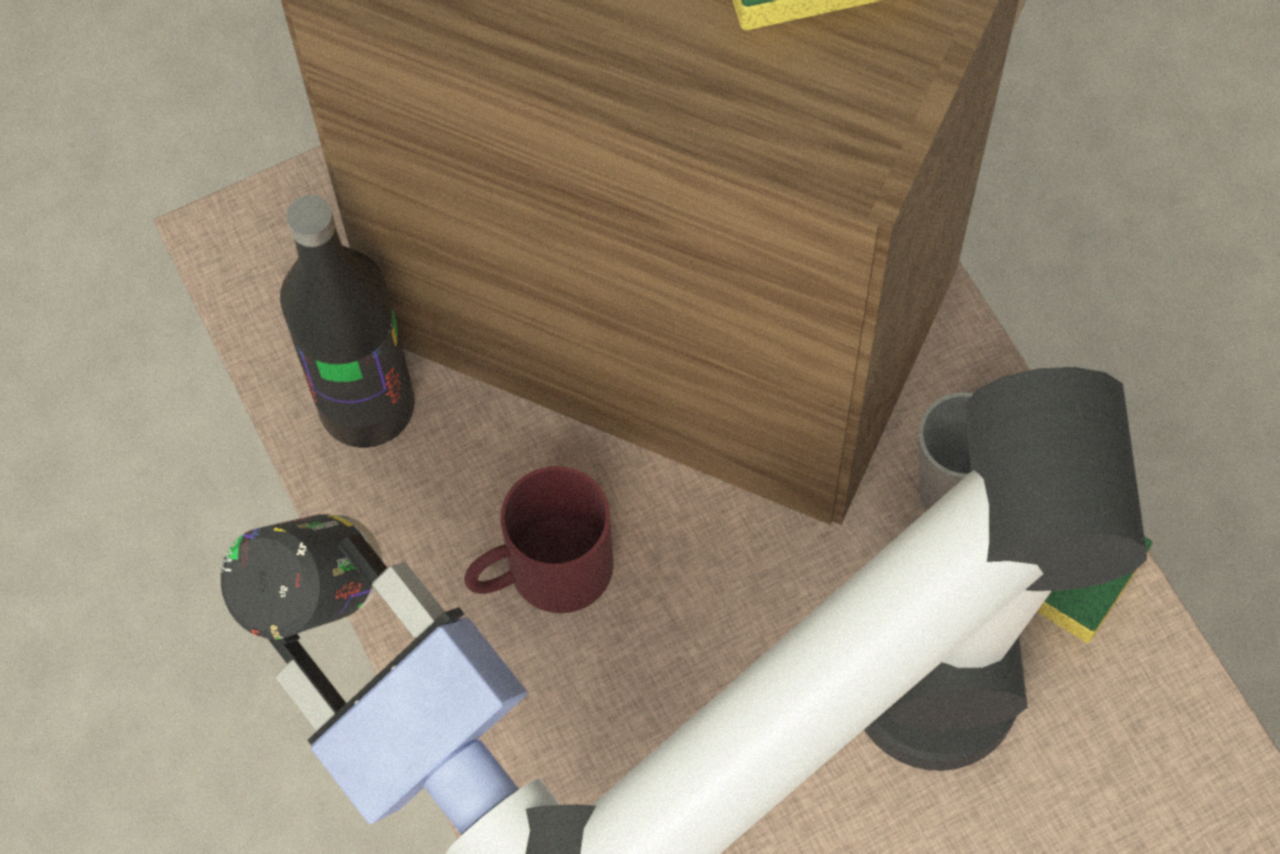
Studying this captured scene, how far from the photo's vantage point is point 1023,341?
2694 millimetres

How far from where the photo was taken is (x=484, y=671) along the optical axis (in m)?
1.380

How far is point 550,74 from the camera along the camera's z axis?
4.511ft

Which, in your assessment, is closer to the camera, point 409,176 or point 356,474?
point 409,176

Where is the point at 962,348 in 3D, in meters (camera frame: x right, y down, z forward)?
(0.253, -0.062, 1.813)

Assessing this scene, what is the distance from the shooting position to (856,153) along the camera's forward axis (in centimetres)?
134.9

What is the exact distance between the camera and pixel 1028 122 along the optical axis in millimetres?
2814

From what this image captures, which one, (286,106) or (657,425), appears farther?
(286,106)

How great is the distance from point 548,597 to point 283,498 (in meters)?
0.991

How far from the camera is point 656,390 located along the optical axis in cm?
167.4

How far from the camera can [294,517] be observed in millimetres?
2620

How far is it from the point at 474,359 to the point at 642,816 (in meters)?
0.530

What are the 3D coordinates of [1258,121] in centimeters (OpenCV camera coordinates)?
(75.3, -37.2, 280.9)

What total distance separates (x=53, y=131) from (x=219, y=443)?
48.1cm

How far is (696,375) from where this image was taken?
162.0cm

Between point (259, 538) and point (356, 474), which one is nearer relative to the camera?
point (259, 538)

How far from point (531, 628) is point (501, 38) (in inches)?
20.16
